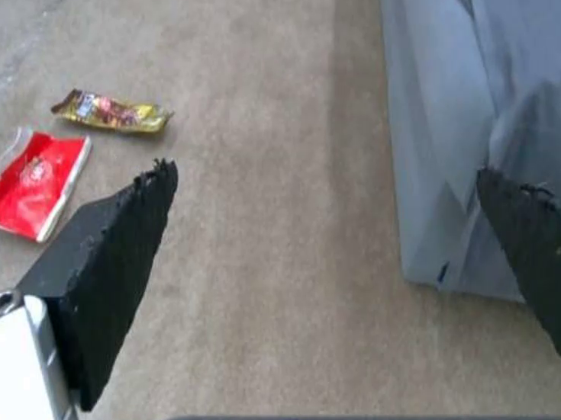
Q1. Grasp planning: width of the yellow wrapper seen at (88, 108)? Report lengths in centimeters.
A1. 5 cm or so.

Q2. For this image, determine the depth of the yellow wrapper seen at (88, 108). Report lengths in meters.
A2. 0.65 m from the camera.

